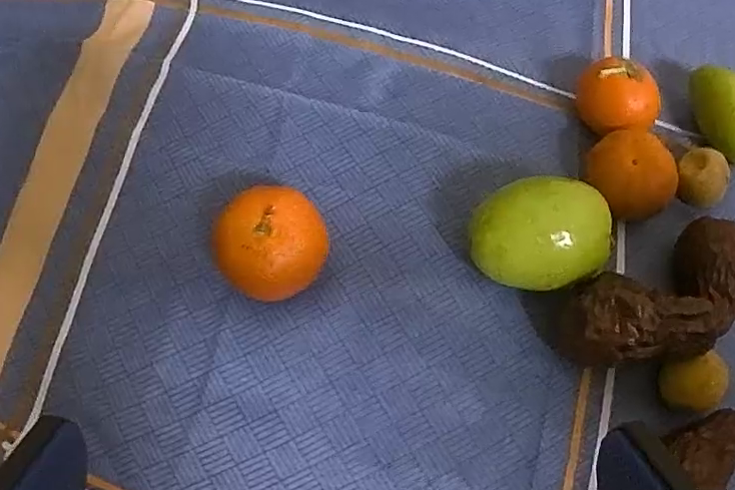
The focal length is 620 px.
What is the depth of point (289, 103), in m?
0.242
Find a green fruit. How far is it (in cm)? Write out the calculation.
Location: (540, 233)
Edges: (540, 176), (540, 290)
Apparent span = 290 - 176 = 114 px
Real span ≈ 3.7 cm
Depth = focal length × real span / apparent span = 620 × 3.7 / 114 = 20.1 cm
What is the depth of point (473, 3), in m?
0.259
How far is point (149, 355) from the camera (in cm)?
20.6
